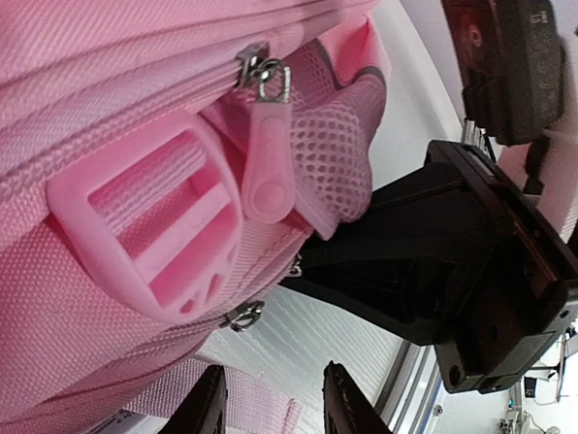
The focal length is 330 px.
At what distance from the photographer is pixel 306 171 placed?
10.4cm

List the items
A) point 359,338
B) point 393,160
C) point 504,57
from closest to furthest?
point 504,57, point 359,338, point 393,160

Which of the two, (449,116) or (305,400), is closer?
(305,400)

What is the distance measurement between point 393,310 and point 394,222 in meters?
0.036

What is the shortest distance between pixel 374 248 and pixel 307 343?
0.298 feet

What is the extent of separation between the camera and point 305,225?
0.113m

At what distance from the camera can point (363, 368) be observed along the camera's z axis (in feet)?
0.673

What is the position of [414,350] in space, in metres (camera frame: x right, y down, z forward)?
(0.104, 0.110, 0.246)

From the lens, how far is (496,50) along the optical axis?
7.3 centimetres

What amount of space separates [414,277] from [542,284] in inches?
1.99

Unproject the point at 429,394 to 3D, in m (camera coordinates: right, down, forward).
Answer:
(0.126, 0.159, 0.249)

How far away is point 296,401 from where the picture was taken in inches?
6.32

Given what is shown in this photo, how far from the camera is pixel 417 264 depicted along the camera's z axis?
0.122 meters

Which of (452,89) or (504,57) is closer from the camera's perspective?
(504,57)

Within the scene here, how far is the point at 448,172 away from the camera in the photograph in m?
0.125

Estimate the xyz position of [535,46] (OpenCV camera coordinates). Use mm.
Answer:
(69, -46, 65)

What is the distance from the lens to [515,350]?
8.9 cm

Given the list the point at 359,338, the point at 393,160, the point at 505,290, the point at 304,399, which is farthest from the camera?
the point at 393,160

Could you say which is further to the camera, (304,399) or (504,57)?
(304,399)

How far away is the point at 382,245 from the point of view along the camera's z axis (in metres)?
0.106
